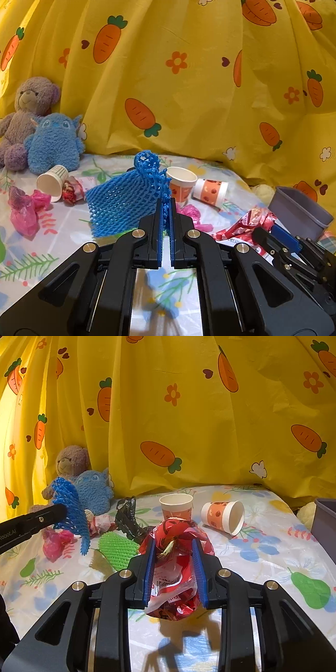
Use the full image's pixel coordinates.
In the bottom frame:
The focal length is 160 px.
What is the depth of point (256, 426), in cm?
38.6
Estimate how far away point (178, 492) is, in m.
0.55
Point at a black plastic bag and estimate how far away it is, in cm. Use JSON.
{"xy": [130, 518], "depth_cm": 30.1}
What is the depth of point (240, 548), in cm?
27.4
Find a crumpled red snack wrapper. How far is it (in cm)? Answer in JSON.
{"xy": [176, 568], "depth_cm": 11.6}
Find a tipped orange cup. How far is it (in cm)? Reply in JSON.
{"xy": [222, 517], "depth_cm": 30.0}
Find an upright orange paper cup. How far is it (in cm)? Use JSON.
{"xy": [176, 505], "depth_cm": 30.4}
